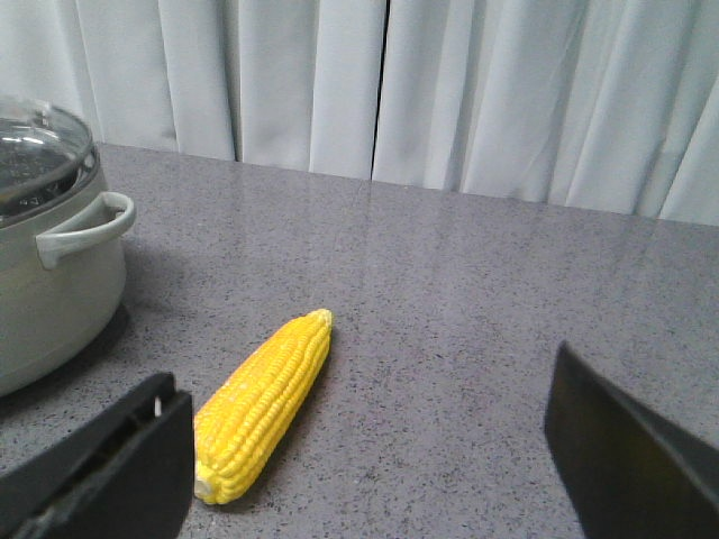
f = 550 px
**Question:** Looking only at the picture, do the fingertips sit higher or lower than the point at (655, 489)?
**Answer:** higher

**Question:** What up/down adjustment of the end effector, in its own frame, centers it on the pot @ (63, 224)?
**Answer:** down: 3.5 cm

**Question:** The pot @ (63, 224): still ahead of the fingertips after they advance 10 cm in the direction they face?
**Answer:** yes

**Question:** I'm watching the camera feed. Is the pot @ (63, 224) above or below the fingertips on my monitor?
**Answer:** above

